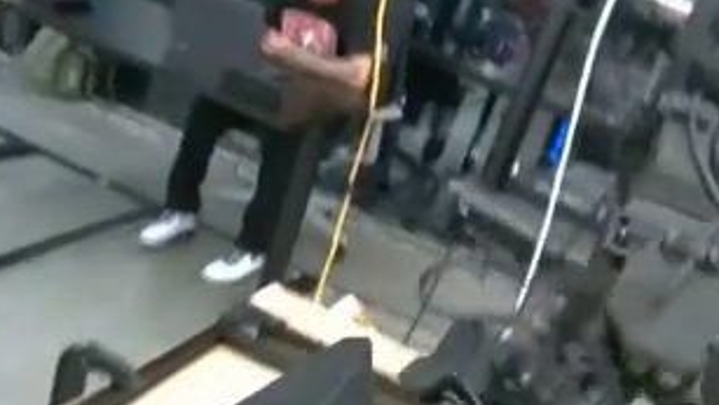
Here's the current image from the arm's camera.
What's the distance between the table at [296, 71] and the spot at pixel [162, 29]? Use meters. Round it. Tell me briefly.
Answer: Close to 0.5 m.
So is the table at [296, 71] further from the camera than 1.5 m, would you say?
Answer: yes
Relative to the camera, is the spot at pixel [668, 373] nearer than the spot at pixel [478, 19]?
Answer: yes
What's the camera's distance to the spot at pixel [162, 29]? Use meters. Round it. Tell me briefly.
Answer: Roughly 2.6 m.
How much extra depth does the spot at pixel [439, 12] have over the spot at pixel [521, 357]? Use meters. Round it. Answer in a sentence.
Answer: The gap is 3.3 m.
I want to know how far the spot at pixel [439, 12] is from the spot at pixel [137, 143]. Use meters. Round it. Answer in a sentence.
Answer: My estimate is 1.6 m.
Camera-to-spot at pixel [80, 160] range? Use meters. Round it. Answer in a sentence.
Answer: The camera is 3.6 m from the spot at pixel [80, 160].
